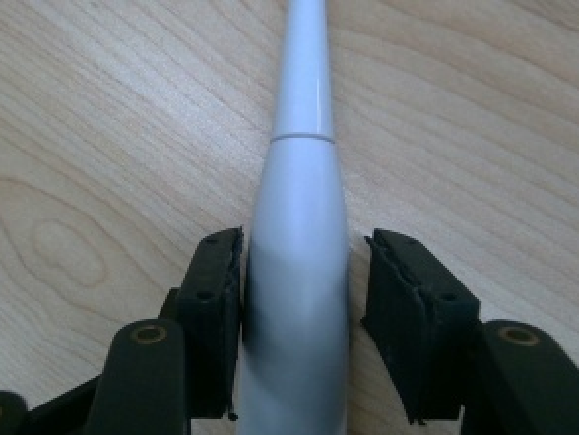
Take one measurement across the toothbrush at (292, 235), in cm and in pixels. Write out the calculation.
Actual size ≈ 1.9 cm
Endpoints: (252, 235), (346, 237)
Size in pixels = √((346 - 252)² + (237 - 235)²) = 94 px
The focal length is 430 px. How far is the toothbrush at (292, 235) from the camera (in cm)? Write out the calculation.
Depth = focal length × actual size / size in pixels = 430 × 1.9 / 94 = 8.7 cm
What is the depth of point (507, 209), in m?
0.112
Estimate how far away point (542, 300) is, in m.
0.109
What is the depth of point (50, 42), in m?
0.124
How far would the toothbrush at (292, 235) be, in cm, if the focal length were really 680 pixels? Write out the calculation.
Depth = focal length × actual size / size in pixels = 680 × 1.9 / 94 = 13.7 cm
